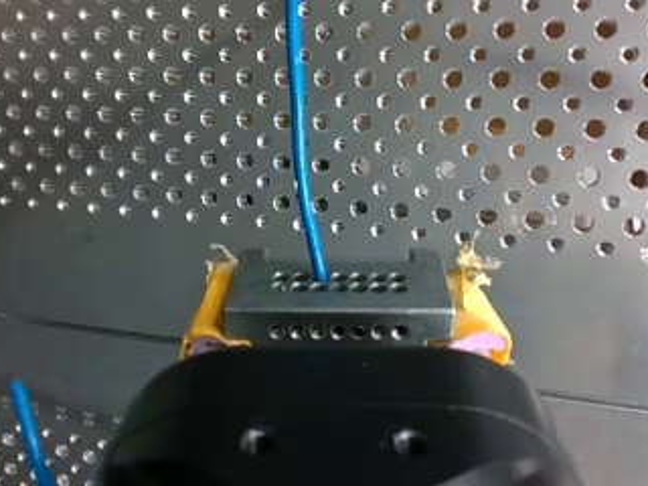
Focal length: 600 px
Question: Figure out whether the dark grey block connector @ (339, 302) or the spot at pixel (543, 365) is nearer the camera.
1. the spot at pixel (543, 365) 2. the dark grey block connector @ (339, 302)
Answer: 2

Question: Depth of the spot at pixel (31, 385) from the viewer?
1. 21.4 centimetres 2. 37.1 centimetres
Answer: 2

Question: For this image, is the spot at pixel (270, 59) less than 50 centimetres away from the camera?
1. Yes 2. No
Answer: 1

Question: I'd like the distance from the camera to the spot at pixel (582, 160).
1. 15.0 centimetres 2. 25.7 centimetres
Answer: 2

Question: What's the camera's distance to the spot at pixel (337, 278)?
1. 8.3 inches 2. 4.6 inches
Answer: 2

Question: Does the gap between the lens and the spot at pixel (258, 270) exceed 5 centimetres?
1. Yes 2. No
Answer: 1

